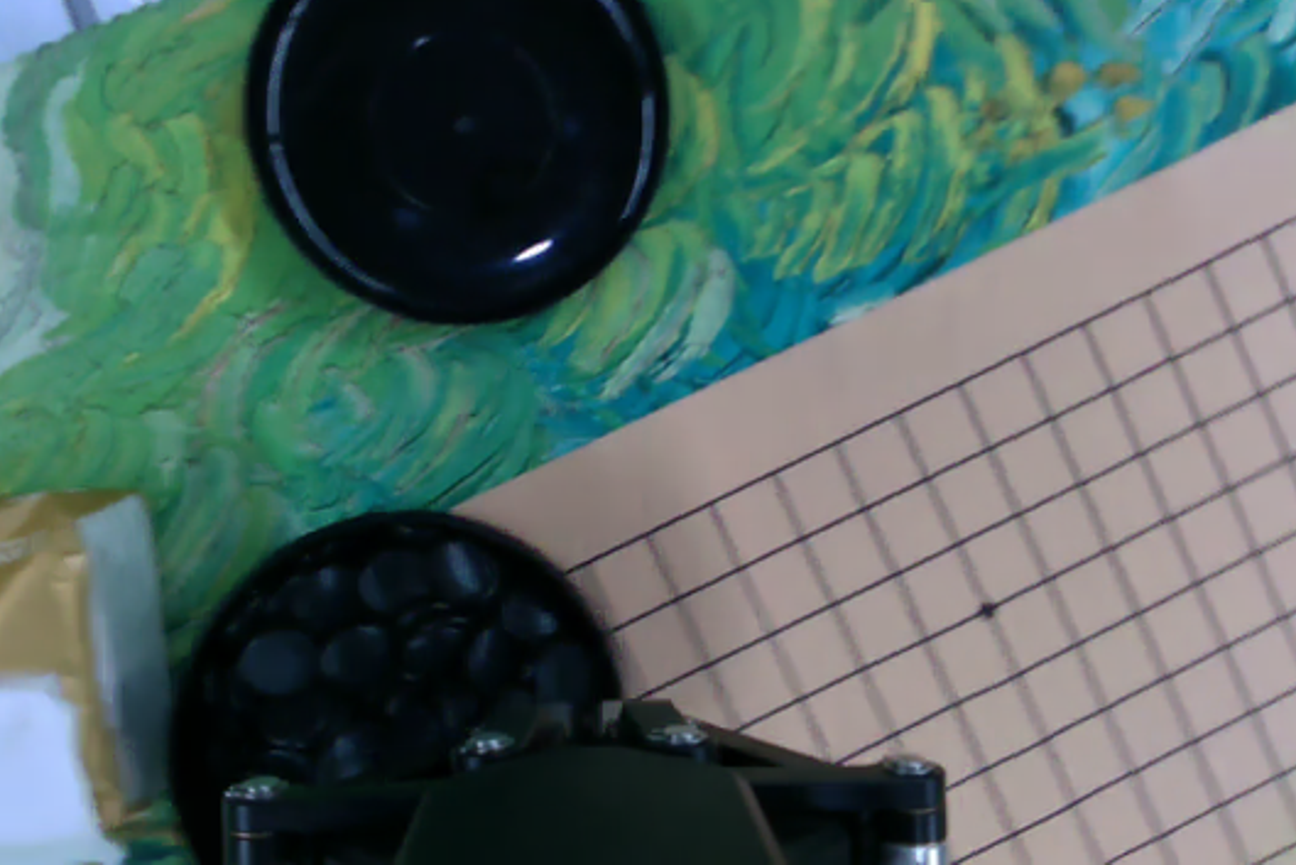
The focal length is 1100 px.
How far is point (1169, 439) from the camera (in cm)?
37.0
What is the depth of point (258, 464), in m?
0.355
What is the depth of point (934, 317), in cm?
36.5
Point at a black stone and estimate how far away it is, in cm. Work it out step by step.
Pixel: (275, 667)
Endpoints: (238, 662), (314, 662)
Apparent span = 314 - 238 = 76 px
True span ≈ 2.1 cm
Depth = focal length * true span / apparent span = 1100 * 2.1 / 76 = 30.4 cm
